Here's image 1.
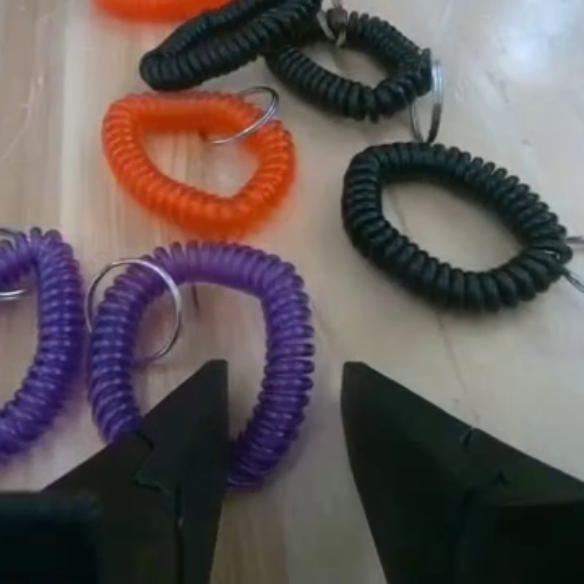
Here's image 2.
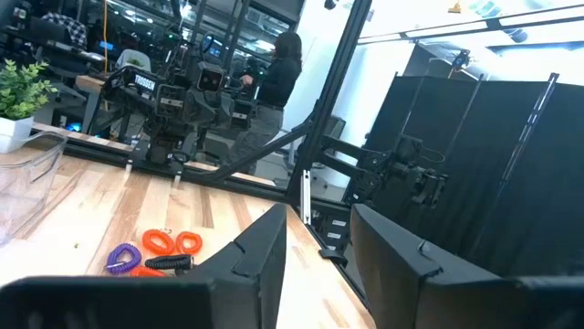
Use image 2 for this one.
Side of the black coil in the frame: left.
